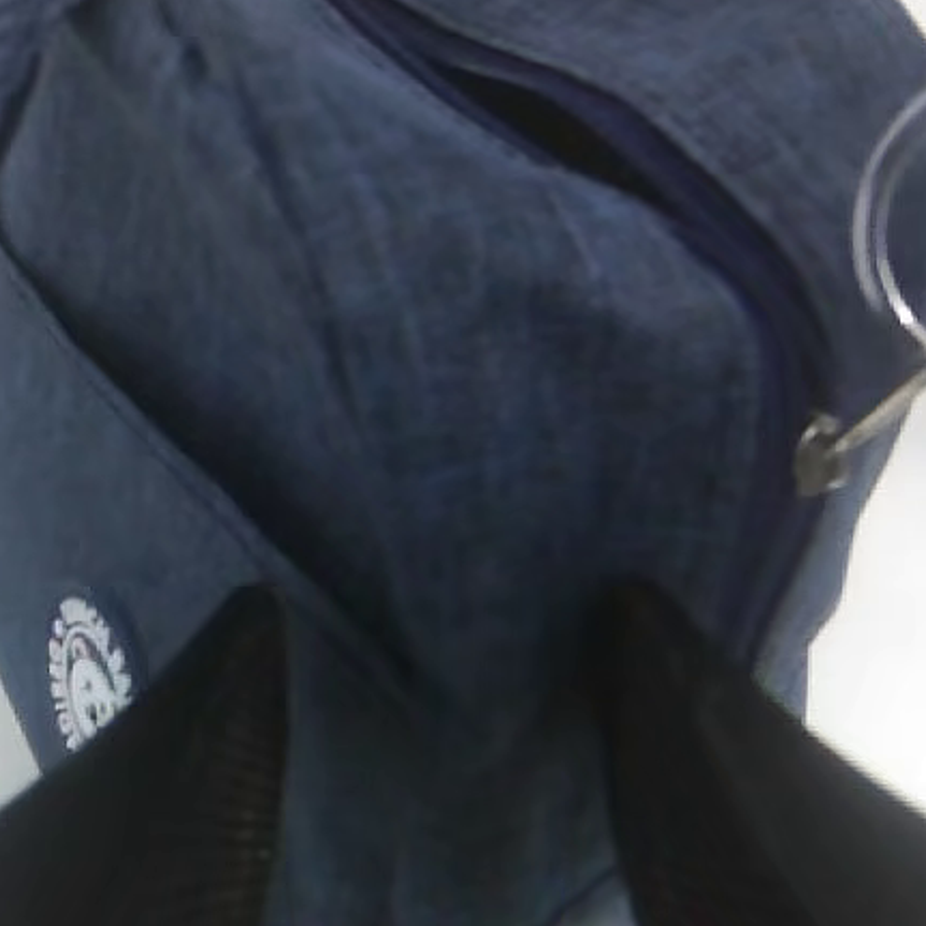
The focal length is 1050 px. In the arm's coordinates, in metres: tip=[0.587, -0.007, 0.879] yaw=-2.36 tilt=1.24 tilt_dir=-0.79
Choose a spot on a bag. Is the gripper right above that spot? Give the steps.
Bag: pixel (372, 254)
Where the gripper would land: (448, 691)
Gap right in the picture ≈ -0.009 m
Gap up in the picture ≈ 0.021 m
Picture right, in the arm's axes = (cos(yaw), sin(yaw)) = (cos(-2.36), sin(-2.36)) = (-0.710, -0.704)
Picture up, in the arm's axes = (-sin(yaw), cos(yaw)) = (0.704, -0.710)
Move = gap right * picture right + gap up * picture up = -0.009 * (-0.710, -0.704) + 0.021 * (0.704, -0.710) = (0.021, -0.009) m
New position = tip + move = (0.587, -0.007) + (0.021, -0.009) = (0.608, -0.016) m
Distance to move = sqrt(0.021^2 + (-0.009)^2) = 0.023 m
Lined up (within 0.02 m)? 0.023 >= 0.02, so no
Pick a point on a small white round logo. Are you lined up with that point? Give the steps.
Small white round logo: pixel (91, 682)
Where the gripper would land: (448, 691)
Gap right in the picture ≈ -0.057 m
Gap up in the picture ≈ 0.034 m
Picture right, in the arm's axes = (cos(yaw), sin(yaw)) = (cos(-2.36), sin(-2.36)) = (-0.710, -0.704)
Picture up, in the arm's axes = (-sin(yaw), cos(yaw)) = (0.704, -0.710)
Move = gap right * picture right + gap up * picture up = -0.057 * (-0.710, -0.704) + 0.034 * (0.704, -0.710) = (0.064, 0.016) m
New position = tip + move = (0.587, -0.007) + (0.064, 0.016) = (0.651, 0.009) m
Distance to move = sqrt(0.064^2 + 0.016^2) = 0.066 m
Lined up (within 0.02 m)? 0.066 >= 0.02, so no
